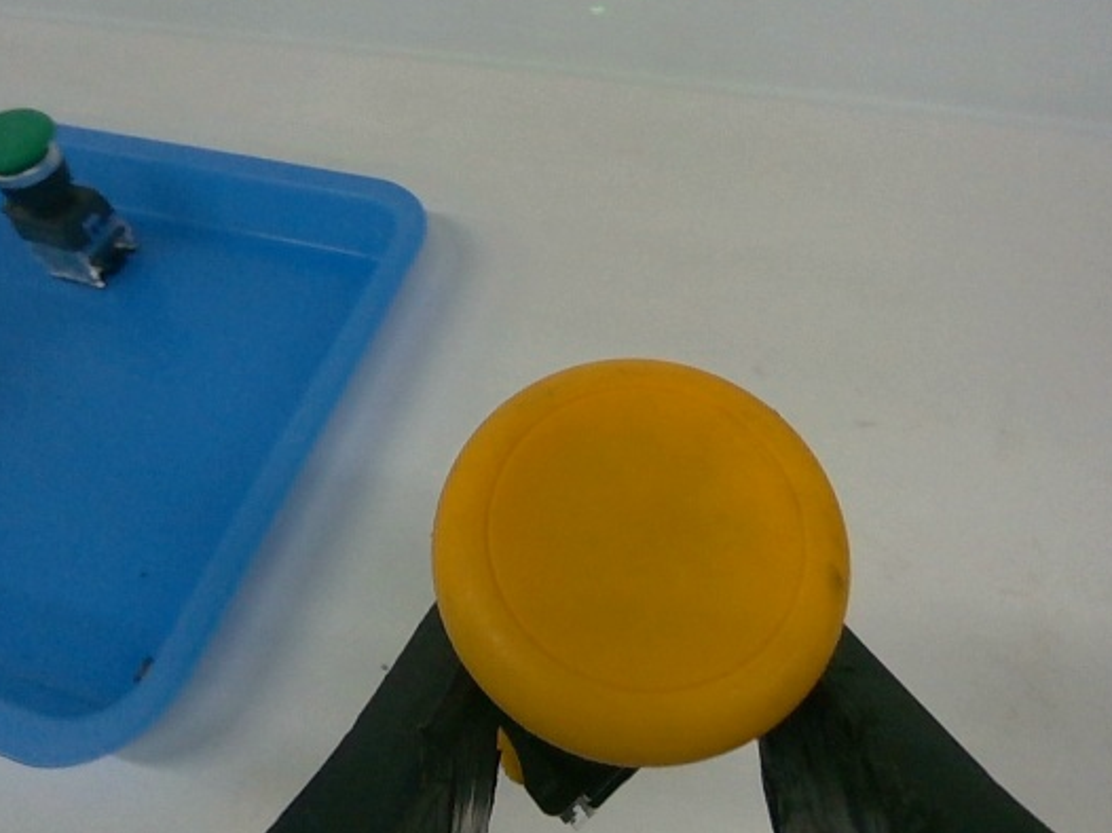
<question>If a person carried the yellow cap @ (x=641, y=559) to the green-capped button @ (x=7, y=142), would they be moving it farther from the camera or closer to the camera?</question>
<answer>Farther</answer>
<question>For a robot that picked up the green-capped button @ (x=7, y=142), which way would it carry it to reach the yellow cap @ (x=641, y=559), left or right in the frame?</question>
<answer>Right</answer>
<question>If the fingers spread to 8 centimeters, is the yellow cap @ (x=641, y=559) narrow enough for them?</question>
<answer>Yes</answer>
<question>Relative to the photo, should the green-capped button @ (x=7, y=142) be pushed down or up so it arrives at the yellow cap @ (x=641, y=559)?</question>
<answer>Down</answer>
